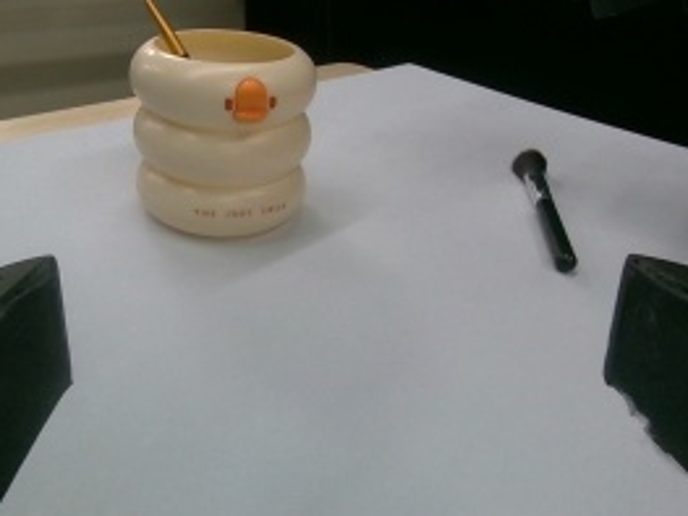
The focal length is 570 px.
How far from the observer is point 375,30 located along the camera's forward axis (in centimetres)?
140.2

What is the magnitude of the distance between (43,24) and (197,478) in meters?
1.534

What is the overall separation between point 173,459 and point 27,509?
0.048 meters

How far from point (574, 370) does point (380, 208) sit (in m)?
0.156

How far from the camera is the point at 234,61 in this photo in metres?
0.335

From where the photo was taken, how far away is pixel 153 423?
0.206 meters

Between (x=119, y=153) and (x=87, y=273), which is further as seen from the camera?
(x=119, y=153)

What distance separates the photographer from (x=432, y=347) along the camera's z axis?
0.267 meters

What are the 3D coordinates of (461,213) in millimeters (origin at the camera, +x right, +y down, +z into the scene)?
(76, -30, 385)

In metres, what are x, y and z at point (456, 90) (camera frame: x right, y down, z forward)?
(0.121, -0.184, 0.632)

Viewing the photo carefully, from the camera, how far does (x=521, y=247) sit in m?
0.357

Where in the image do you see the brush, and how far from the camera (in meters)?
(542, 208), 0.385 meters

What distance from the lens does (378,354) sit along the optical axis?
0.842 ft

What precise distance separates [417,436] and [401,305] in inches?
3.21

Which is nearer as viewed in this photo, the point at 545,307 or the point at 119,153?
the point at 545,307

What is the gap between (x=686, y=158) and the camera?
528mm

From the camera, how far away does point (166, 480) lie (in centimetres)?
18.8

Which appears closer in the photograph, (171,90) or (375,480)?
(375,480)
